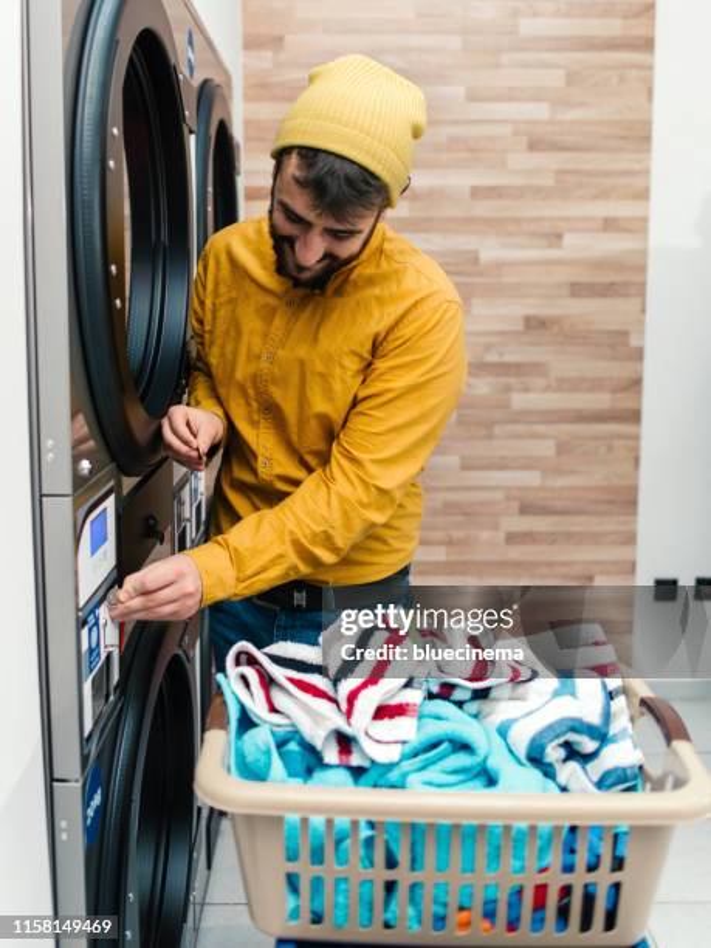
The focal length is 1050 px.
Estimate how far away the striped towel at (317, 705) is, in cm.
105.6
